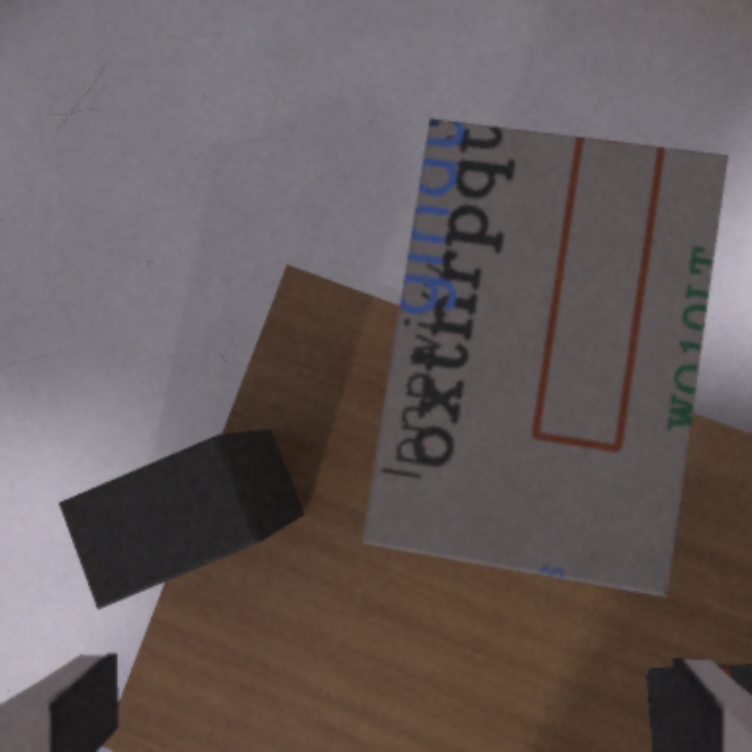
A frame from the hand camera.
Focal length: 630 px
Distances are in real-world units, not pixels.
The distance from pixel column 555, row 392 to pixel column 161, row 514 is 14 cm.
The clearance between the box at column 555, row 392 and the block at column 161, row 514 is 5 cm.
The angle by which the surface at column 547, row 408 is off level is 0°.
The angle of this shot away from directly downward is 10°.
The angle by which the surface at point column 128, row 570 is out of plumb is 90°.
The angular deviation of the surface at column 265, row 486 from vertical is 0°.
